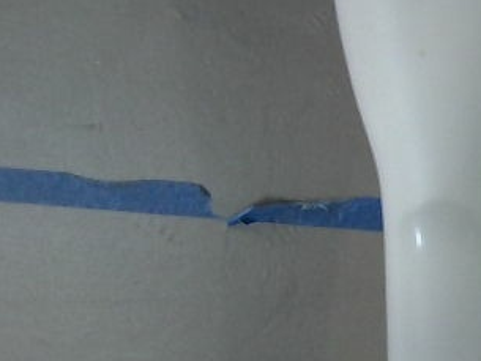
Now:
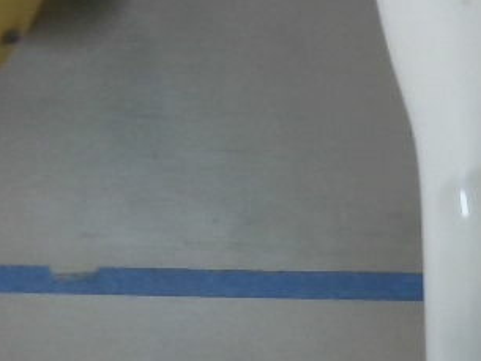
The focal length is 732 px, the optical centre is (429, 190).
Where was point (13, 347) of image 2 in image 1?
out of view
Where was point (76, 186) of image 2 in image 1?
out of view
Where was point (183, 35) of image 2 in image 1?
out of view
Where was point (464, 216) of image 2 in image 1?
moved
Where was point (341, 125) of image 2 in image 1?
out of view
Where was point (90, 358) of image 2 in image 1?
out of view
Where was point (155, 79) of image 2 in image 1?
out of view
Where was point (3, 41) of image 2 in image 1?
out of view
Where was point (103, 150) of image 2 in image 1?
out of view
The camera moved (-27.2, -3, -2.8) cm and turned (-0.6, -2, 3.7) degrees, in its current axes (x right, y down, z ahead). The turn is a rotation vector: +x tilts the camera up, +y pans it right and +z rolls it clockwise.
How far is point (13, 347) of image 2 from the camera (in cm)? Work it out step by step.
Match in image 1: out of view, so can't triangulate
Depth by eye ≈ 24.8 cm
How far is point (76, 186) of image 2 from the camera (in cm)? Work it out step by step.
Match in image 1: out of view, so can't triangulate
Depth by eye ≈ 22.9 cm
